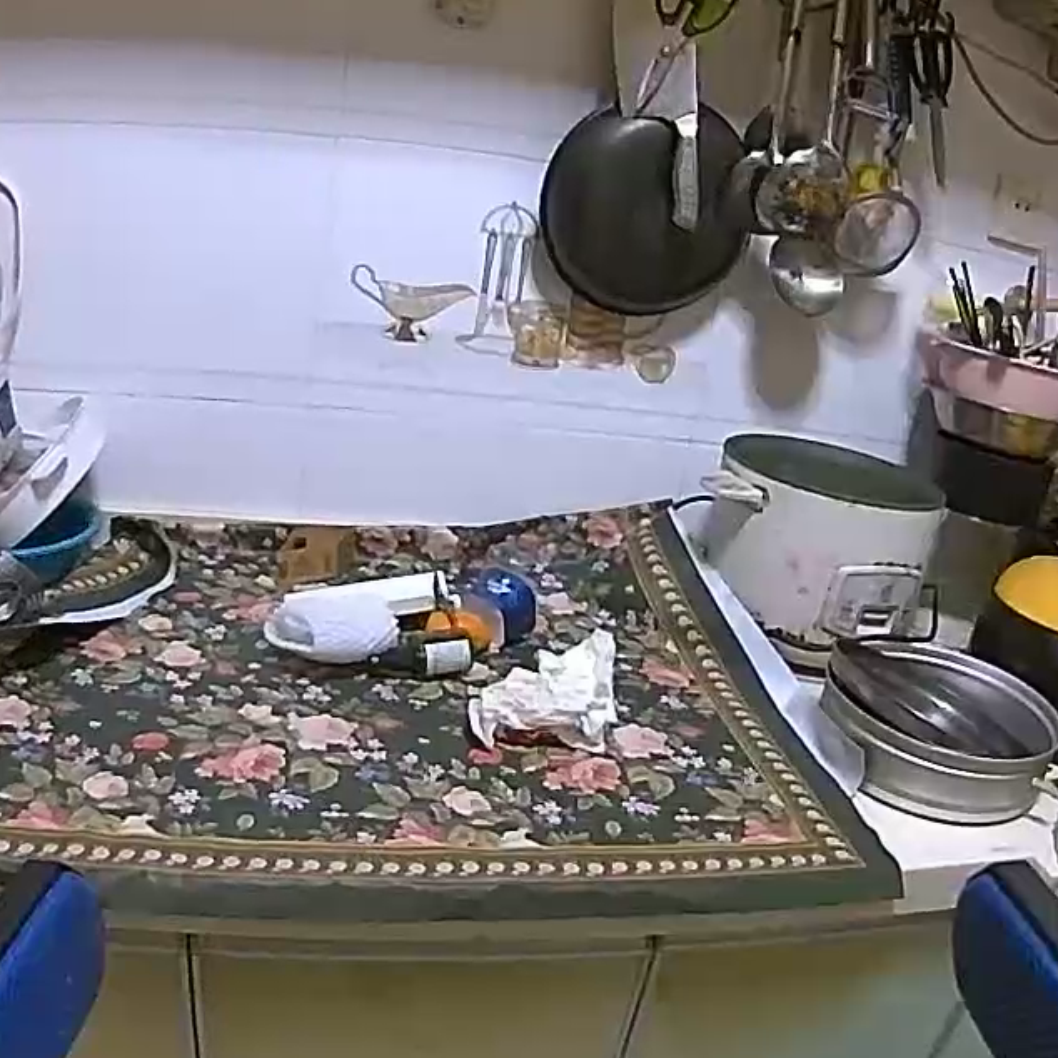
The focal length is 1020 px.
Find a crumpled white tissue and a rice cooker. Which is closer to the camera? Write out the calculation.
Crumpled white tissue: pixel (548, 696), depth ≈ 78.5 cm
Rice cooker: pixel (820, 543), depth ≈ 93.8 cm
Compare the depths: 78.5 < 93.8
Answer: crumpled white tissue
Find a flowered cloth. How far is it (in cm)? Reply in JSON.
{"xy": [261, 776], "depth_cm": 70.2}
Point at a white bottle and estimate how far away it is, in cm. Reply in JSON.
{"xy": [344, 618], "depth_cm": 84.6}
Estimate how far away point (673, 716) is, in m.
0.879
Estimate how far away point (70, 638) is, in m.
0.834
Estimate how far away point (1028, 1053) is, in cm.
8.9
